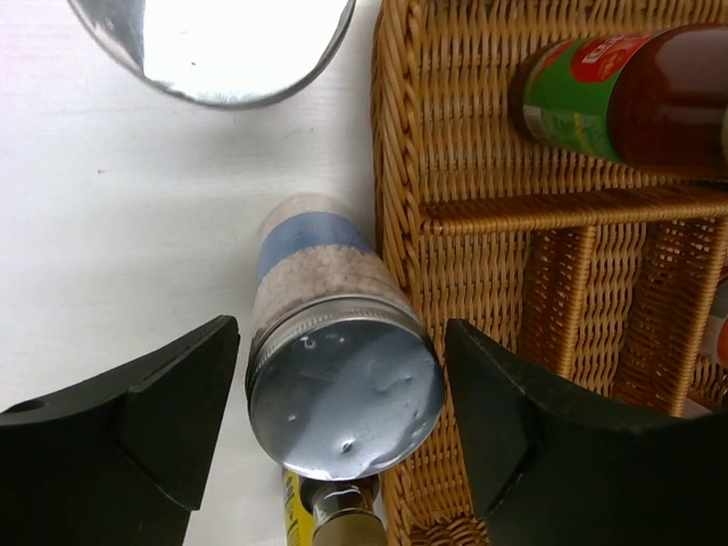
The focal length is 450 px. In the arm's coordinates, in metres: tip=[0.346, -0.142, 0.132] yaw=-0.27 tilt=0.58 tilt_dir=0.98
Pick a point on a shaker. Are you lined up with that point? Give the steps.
Shaker: at (347, 393)
Spot straight below the gripper: (339, 327)
Offset right in the image ≈ -0.003 m
Offset up in the image ≈ -0.004 m
Image right, in the arm's axes = (cos(yaw), sin(yaw)) = (cos(-0.27), sin(-0.27)) = (0.964, -0.267)
Image up, in the arm's axes = (-sin(yaw), cos(yaw)) = (0.267, 0.964)
Move = offset right × image right + offset up × image up = -0.003 × (0.964, -0.267) + (-0.004) × (0.267, 0.964) = (-0.004, -0.003) m
Target = tip + move = (0.346, -0.142) + (-0.004, -0.003) = (0.342, -0.145) m
Length of the move = √((-0.004)² + (-0.003)²) = 0.005 m
Lined up (within 0.02 m)? 0.005 < 0.02, so yes
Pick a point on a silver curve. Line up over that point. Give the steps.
Silver curve: at (216, 51)
Spot straight below the gripper: (339, 327)
Offset right in the image ≈ -0.029 m
Offset up in the image ≈ 0.078 m
Image right, in the arm's axes = (cos(yaw), sin(yaw)) = (cos(-0.27), sin(-0.27)) = (0.964, -0.267)
Image up, in the arm's axes = (-sin(yaw), cos(yaw)) = (0.267, 0.964)
Move = offset right × image right + offset up × image up = -0.029 × (0.964, -0.267) + 0.078 × (0.267, 0.964) = (-0.007, 0.083) m
Target = tip + move = (0.346, -0.142) + (-0.007, 0.083) = (0.339, -0.059) m
Length of the move = √((-0.007)² + 0.083²) = 0.083 m
Lined up already (within 0.02 m)? 0.083 ≥ 0.02, so no
